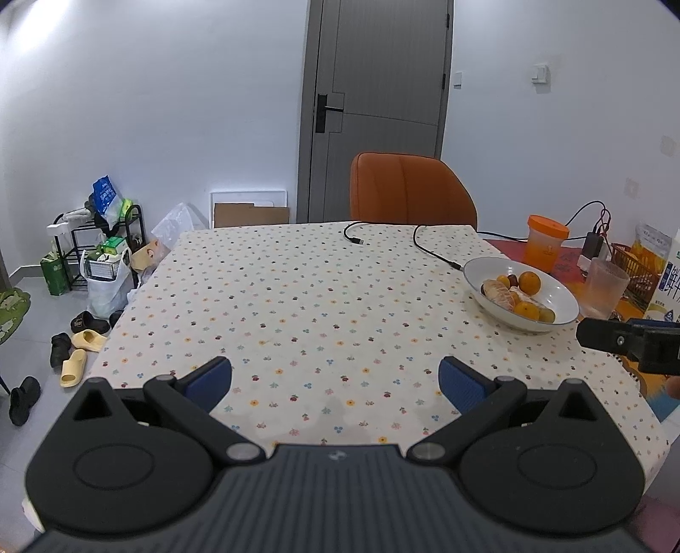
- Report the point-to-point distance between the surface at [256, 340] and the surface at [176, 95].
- Approximately 1.75 metres
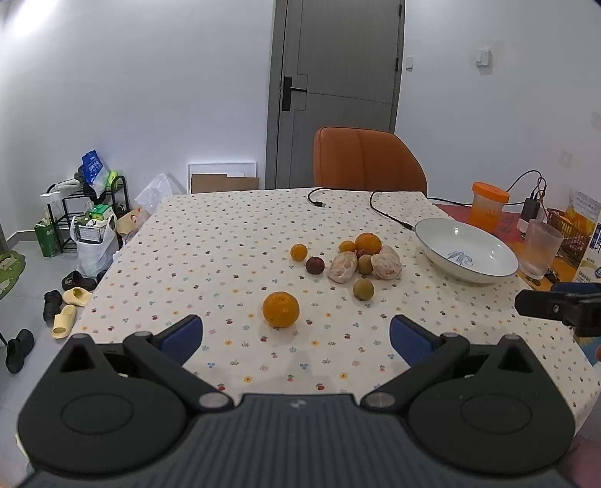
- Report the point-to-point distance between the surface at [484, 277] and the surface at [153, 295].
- Approximately 0.46 metres
